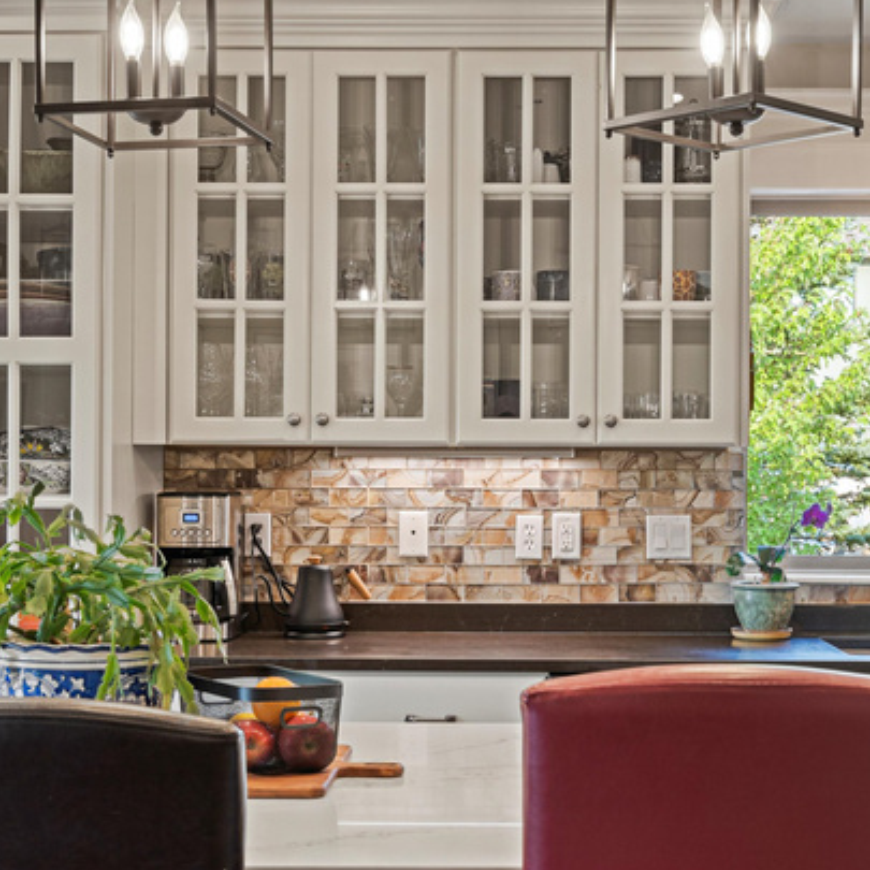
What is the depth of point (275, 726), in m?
1.788
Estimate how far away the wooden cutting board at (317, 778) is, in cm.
171.2
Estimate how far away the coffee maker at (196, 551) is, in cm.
334.2
